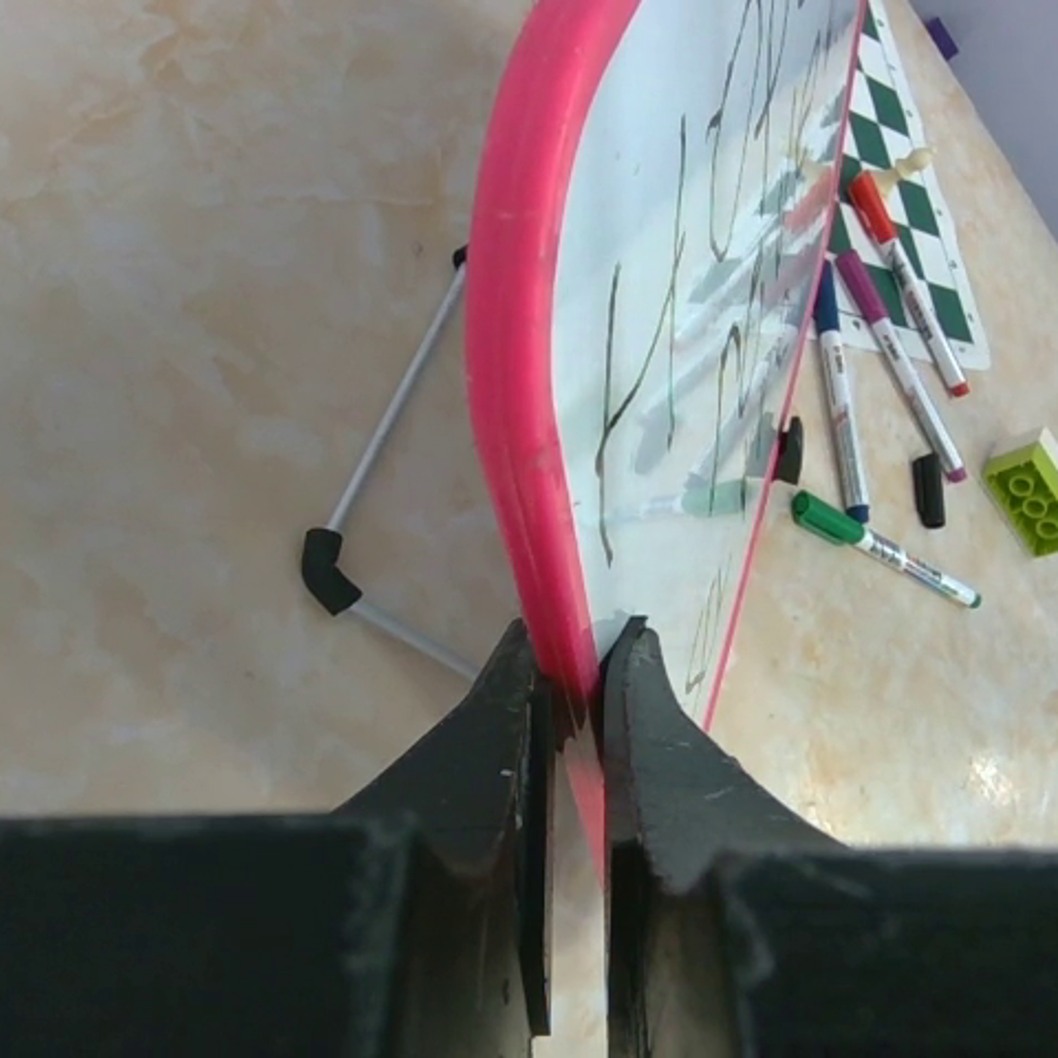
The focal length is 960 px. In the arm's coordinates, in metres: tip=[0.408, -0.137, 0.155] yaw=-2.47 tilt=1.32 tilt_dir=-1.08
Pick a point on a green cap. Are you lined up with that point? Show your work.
Green cap: pixel (814, 512)
Going straight down, the gripper lands at: (275, 765)
Offset right in the image ≈ 0.233 m
Offset up in the image ≈ 0.133 m
Image right, in the arm's axes = (cos(yaw), sin(yaw)) = (cos(-2.47), sin(-2.47)) = (-0.783, -0.622)
Image up, in the arm's axes = (-sin(yaw), cos(yaw)) = (0.622, -0.783)
Move = offset right × image right + offset up × image up = 0.233 × (-0.783, -0.622) + 0.133 × (0.622, -0.783) = (-0.100, -0.249) m
Target = tip + move = (0.408, -0.137) + (-0.100, -0.249) = (0.308, -0.386) m
Length of the move = √((-0.100)² + (-0.249)²) = 0.268 m
Lined up (within 0.02 m)? 0.268 ≥ 0.02, so no
